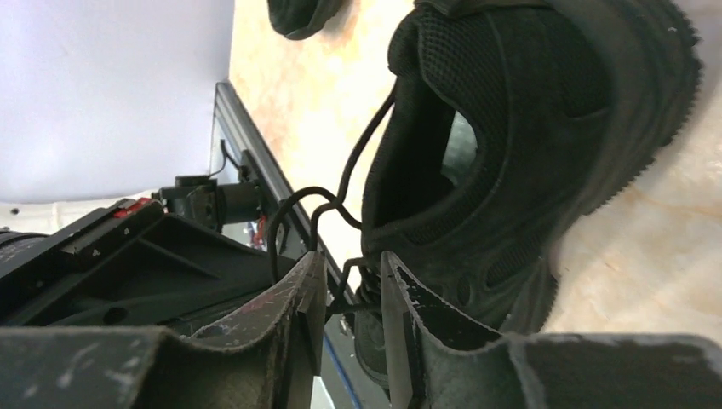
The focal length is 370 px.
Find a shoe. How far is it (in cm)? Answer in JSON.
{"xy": [564, 76], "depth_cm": 12.1}
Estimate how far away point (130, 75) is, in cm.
66.0
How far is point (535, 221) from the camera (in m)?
0.15
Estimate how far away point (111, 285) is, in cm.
17.1
